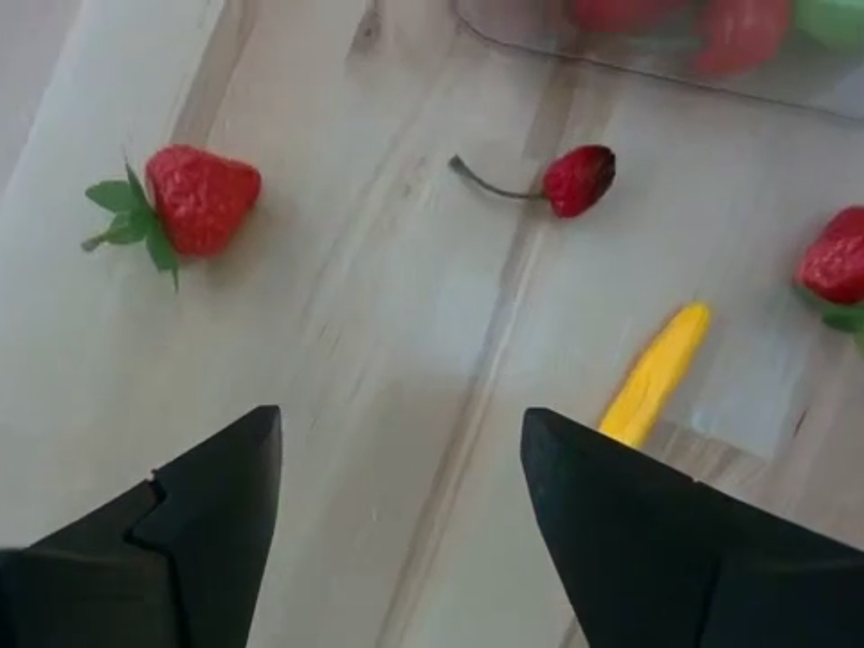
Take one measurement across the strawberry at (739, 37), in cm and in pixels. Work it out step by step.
Actual size ≈ 2.3 cm
Edge pixels: (702, 37), (783, 37)
Size in pixels = 783 - 702 = 81 px
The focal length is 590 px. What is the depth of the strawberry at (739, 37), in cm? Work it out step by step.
Depth = focal length * actual size / size in pixels = 590 * 2.3 / 81 = 16.8 cm
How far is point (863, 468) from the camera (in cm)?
18.8
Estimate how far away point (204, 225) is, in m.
0.164
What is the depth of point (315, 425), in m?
0.187
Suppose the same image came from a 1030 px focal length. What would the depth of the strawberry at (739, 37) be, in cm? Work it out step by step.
Depth = focal length * actual size / size in pixels = 1030 * 2.3 / 81 = 29.2 cm
